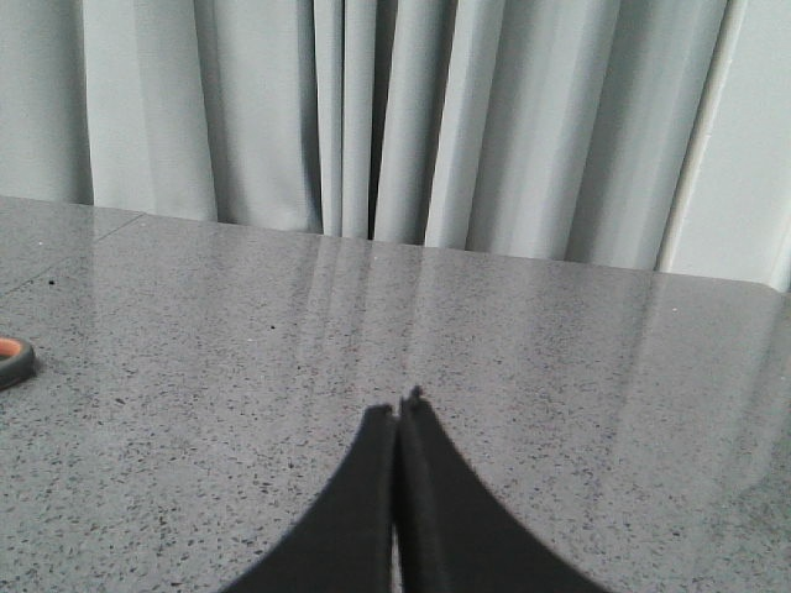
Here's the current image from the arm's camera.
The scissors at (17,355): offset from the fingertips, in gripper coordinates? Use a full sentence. The fingertips will meet the scissors at (17,355) after a gripper-frame move of 19.8 centimetres left, 7.6 centimetres down and 19.1 centimetres forward.
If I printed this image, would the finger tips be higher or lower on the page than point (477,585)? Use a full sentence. The finger tips are higher in the image.
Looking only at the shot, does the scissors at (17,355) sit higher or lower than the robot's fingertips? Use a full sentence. The scissors at (17,355) is higher in the shot.
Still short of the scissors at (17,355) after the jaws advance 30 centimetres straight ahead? no
